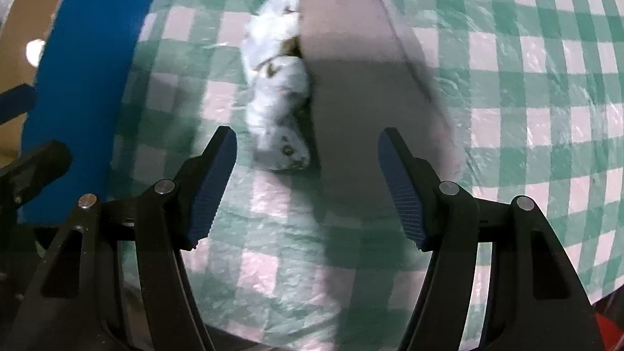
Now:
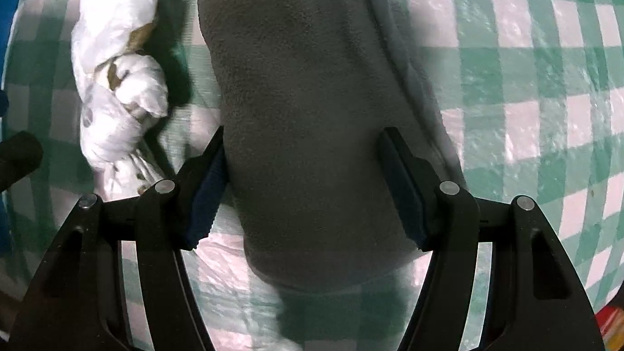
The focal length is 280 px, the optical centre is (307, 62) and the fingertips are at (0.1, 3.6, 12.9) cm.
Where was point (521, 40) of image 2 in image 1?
[539, 67]
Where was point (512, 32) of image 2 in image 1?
[533, 62]
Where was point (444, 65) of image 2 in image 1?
[488, 81]
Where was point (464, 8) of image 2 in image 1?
[502, 47]
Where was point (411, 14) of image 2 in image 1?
[470, 49]
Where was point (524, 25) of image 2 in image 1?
[541, 57]
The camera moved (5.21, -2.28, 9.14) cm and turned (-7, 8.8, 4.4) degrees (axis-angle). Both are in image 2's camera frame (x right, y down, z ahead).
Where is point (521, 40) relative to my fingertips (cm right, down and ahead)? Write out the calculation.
Match in image 1: (539, 67)
Lens distortion: too large to triangulate
Depth by eye ≈ 13.7 cm
Right of the camera ≈ 13.4 cm
Down from the camera ≈ -1.4 cm
Offset = (right, down, depth) - fingertips = (13.4, -1.4, 13.7) - (0.1, 3.6, 12.9) = (13.3, -5.0, 0.8) cm
Between the fingers? no
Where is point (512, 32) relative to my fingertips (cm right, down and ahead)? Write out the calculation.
Match in image 1: (533, 62)
Lens distortion: too large to triangulate
Depth by eye ≈ 13.9 cm
Right of the camera ≈ 12.8 cm
Down from the camera ≈ -1.9 cm
Offset = (right, down, depth) - fingertips = (12.8, -1.9, 13.9) - (0.1, 3.6, 12.9) = (12.7, -5.5, 1.0) cm
Between the fingers? no
